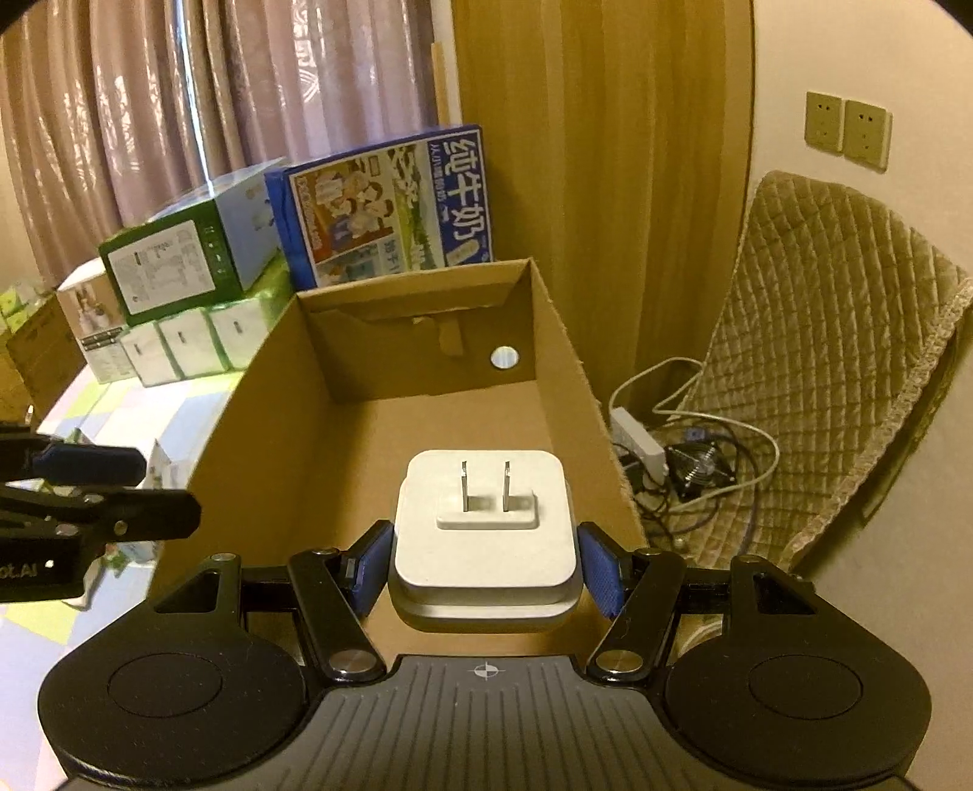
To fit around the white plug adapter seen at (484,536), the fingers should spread 0.05 metres.
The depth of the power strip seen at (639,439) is 0.71 metres.
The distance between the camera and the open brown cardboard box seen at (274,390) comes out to 0.32 metres.
